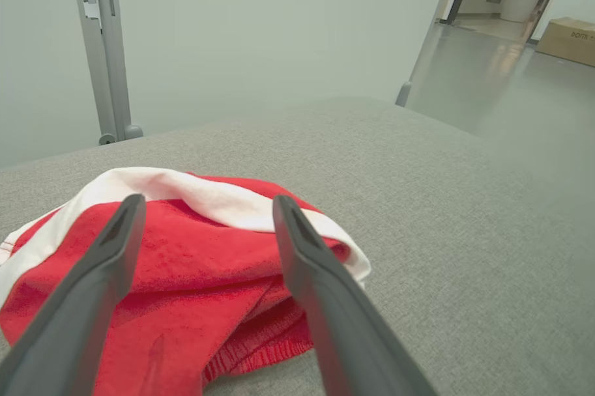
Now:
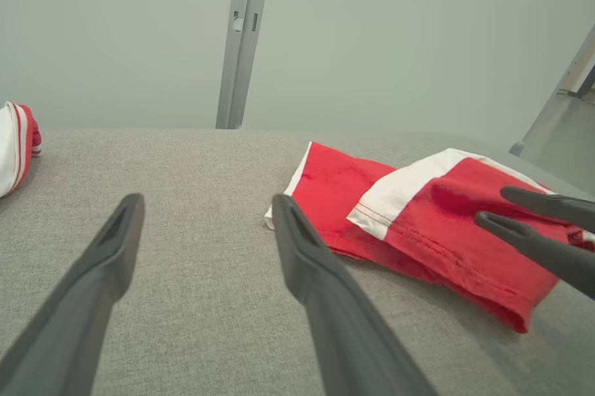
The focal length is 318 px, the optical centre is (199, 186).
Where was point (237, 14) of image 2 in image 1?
out of view
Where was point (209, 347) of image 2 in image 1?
out of view
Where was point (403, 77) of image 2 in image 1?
[289, 41]
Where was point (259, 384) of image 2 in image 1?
out of view
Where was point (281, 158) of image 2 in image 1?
hidden
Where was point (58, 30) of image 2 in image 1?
out of view
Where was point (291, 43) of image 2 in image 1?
[162, 24]
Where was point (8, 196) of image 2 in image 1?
out of view
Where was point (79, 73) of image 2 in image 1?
out of view
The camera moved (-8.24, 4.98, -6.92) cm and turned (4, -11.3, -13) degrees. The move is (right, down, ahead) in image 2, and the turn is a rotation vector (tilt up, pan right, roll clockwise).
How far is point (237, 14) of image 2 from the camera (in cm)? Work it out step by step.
Same point in image 1: out of view, so can't triangulate
Estimated depth ≈ 61.9 cm
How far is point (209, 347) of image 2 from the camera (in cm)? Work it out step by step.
Same point in image 1: out of view, so can't triangulate
Estimated depth ≈ 18.7 cm
